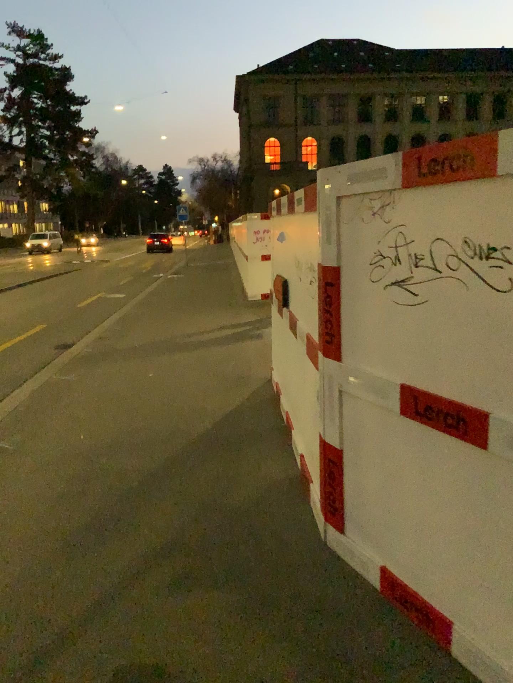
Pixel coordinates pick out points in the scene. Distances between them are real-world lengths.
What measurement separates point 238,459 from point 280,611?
73.6 inches

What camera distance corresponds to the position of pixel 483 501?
7.18ft

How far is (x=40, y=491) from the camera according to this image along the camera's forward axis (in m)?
4.12

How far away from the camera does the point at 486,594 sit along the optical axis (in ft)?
7.31

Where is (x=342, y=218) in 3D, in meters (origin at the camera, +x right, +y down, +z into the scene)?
(0.44, -0.58, 2.86)

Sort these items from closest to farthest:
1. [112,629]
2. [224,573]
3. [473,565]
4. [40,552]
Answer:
1. [473,565]
2. [112,629]
3. [224,573]
4. [40,552]

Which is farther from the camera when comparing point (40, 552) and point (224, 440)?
point (224, 440)

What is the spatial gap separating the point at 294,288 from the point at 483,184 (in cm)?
211

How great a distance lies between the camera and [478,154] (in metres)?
2.01

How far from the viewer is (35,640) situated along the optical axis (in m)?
2.61

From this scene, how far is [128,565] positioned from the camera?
3.18 m

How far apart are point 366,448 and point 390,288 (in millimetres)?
857

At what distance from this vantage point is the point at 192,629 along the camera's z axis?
2645 millimetres

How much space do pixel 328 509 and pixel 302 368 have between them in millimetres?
1142

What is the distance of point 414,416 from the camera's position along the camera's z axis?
8.19ft

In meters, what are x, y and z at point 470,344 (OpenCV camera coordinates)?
(0.82, 0.04, 2.17)

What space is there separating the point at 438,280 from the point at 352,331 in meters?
0.67

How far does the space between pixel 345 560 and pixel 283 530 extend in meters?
0.46

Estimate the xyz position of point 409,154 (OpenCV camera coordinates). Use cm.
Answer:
(63, -74, 234)

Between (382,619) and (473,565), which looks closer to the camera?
(473,565)

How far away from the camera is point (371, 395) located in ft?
9.16

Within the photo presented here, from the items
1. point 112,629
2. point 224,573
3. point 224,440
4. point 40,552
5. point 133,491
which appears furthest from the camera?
point 224,440
